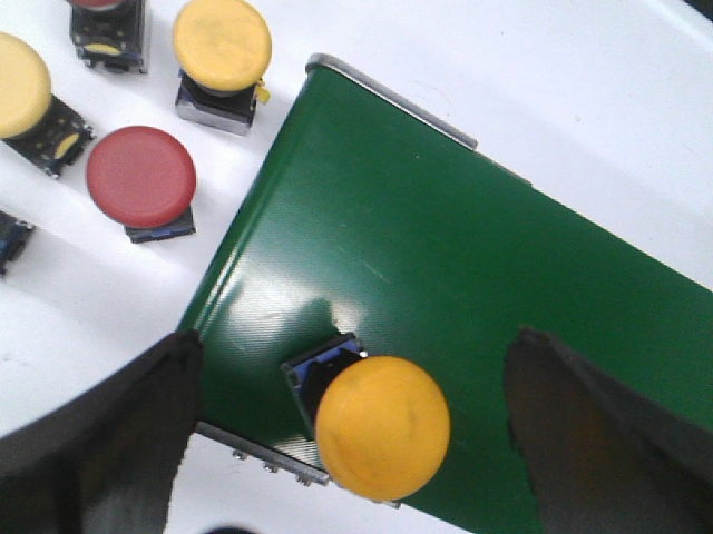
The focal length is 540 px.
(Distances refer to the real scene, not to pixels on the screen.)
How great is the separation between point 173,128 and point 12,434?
22.6cm

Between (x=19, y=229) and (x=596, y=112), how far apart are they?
326 mm

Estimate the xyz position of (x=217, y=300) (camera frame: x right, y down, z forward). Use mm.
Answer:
(-54, 23, 212)

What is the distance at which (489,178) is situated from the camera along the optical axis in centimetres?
24.5

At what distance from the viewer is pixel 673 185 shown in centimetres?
35.7

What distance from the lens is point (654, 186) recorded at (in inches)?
13.91

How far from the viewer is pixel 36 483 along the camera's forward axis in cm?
6.2

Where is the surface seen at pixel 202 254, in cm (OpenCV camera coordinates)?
(-7.9, 0.6, 27.7)

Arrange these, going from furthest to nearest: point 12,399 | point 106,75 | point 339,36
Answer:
point 339,36
point 106,75
point 12,399

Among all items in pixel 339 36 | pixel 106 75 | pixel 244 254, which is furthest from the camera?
pixel 339 36

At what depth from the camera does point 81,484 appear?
71mm

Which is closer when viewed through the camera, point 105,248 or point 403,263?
point 403,263

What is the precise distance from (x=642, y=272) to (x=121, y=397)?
0.246 meters

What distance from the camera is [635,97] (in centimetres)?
35.6

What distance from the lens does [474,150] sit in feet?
0.806

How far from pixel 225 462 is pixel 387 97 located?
0.634 ft

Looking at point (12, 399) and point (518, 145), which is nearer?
point (12, 399)

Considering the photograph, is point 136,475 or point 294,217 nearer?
point 136,475

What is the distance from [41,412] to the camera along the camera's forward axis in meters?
0.255

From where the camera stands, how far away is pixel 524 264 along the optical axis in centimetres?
24.7

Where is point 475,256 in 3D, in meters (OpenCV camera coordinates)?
(0.052, 0.006, 0.241)

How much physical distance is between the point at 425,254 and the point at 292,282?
5.9 centimetres

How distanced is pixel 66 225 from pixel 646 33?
1.207 ft
